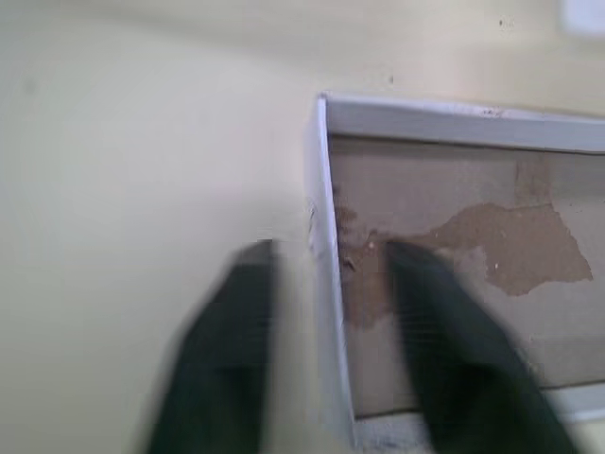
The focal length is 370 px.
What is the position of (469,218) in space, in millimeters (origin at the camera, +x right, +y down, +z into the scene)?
(55, -2, 119)

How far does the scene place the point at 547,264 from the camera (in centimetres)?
12.3

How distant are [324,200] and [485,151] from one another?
0.066 meters

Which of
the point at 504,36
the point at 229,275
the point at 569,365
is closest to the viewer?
the point at 229,275

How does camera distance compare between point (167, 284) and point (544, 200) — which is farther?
point (544, 200)

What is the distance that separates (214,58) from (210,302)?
0.084 meters

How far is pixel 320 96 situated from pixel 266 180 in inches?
1.16

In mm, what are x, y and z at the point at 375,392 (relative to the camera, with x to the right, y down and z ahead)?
(19, 41, 92)

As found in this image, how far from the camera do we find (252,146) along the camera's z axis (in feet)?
0.379

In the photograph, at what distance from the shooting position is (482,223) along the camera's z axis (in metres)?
0.120

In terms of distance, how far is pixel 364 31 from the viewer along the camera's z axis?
14.1 cm

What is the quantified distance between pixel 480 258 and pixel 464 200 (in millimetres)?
19

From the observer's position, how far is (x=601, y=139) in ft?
0.430

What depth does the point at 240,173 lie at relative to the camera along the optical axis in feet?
0.366

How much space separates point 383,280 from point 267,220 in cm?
3.7

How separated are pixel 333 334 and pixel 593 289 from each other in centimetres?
10.1

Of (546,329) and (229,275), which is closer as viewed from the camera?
(229,275)

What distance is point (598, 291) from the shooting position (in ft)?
0.414

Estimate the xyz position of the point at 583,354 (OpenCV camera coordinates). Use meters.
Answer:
(0.093, 0.041, 0.119)

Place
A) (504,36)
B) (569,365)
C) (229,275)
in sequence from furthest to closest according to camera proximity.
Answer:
(504,36) → (569,365) → (229,275)

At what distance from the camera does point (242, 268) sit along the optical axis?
0.086 m

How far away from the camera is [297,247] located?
0.113 m
